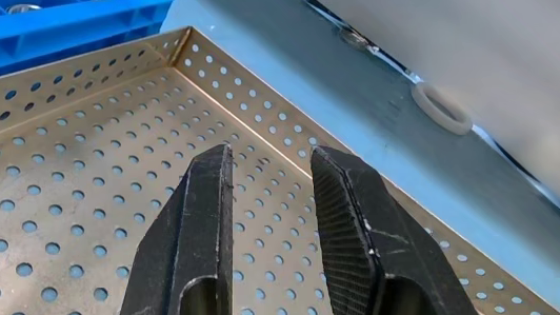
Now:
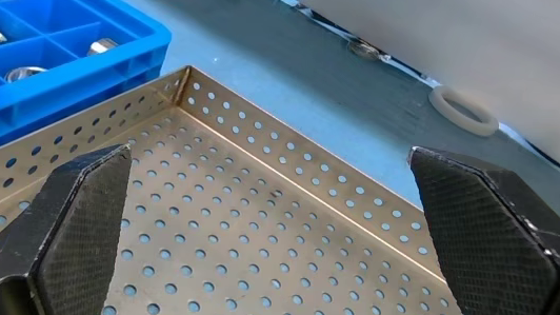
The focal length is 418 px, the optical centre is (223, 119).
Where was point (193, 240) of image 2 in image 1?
hidden
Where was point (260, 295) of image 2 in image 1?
[244, 252]
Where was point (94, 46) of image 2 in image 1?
out of view
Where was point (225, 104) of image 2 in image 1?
[222, 69]
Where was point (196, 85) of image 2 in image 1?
[195, 47]
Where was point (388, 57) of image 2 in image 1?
[377, 49]
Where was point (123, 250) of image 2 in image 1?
[115, 195]
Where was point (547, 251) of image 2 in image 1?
on the gripper
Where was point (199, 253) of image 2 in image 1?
hidden
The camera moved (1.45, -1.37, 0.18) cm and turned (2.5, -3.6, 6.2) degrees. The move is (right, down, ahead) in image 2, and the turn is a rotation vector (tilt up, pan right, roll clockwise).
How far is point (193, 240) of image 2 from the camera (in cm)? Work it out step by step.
In image 1: hidden, so can't triangulate
Estimated depth ≈ 24.0 cm
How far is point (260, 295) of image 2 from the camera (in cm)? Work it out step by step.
In image 1: (244, 252)
Lens distortion: small
Corrected for the turn = (244, 252) rotated by (-2.5, 3.6, -6.2) degrees = (287, 269)
Disparity in x = 287 - 260 = 27 px
Pixels from centre = 287 - 223 = 64 px
Depth = (focal length × move right - pixels from centre × move ahead) / disparity = (418 × 1.45 - 64 × 0.18) / 27 = (606.1 - 11.52) / 27 = 594.58 / 27 = 22.0 cm
